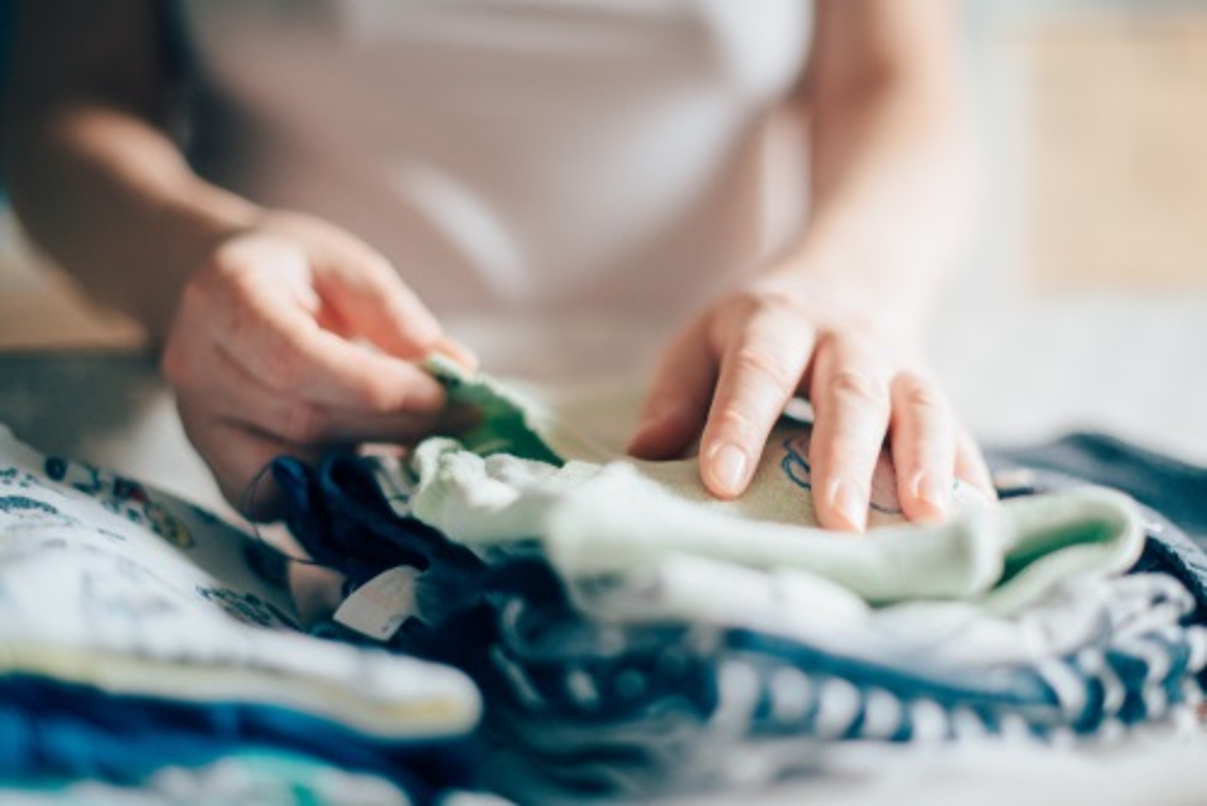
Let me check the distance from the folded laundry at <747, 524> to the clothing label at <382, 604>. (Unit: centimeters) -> 11.5 centimeters
